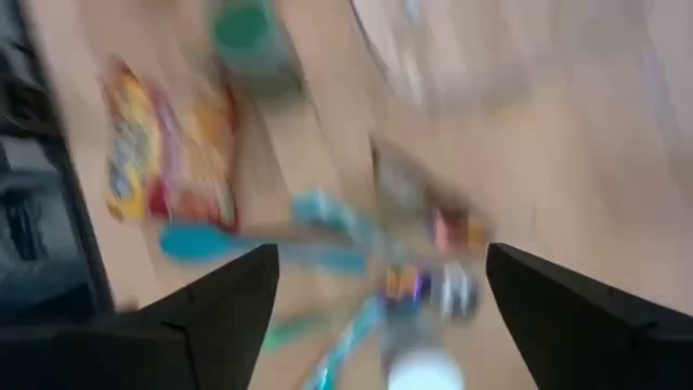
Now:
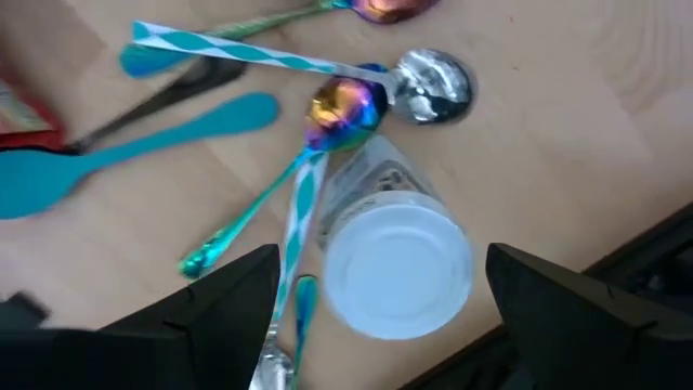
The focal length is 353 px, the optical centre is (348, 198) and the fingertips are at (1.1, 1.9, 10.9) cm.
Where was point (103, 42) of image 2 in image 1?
[286, 190]
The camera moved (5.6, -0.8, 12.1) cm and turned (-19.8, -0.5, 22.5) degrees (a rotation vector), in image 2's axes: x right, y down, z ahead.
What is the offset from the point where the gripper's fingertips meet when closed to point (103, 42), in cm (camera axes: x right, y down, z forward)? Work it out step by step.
Match in image 1: (286, 190)
Lens distortion: small
With the camera's turn undone = (286, 190) rotated by (19.8, 0.5, -22.5) degrees = (263, 92)
Shift in x = 263 − 103 = 160 px
Pixels from centre = 263 − 348 = -85 px
Depth = (focal length × move right − pixels from centre × move ahead) / shift = (353 × 5.6 − (-85) × 12.1) / 160 = (1976.8 − (-1028.5)) / 160 = 3005.3 / 160 = 18.8 cm
Right of the camera ≈ -13.2 cm
Down from the camera ≈ -8.4 cm
From the fingertips = (right, down, depth) − fingertips = (-13.2, -8.4, 18.8) − (1.1, 1.9, 10.9) = (-14.3, -10.3, 7.9) cm
Would the fingertips close on that exact spot? no
